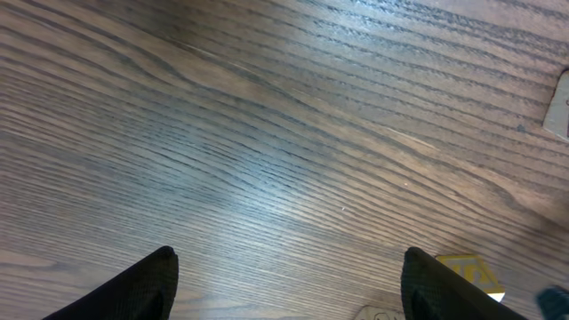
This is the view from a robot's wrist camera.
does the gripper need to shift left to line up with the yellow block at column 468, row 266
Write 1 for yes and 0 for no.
0
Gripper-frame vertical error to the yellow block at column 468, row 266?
down 7.4 centimeters
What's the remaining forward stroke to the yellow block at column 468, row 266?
~6.9 centimeters
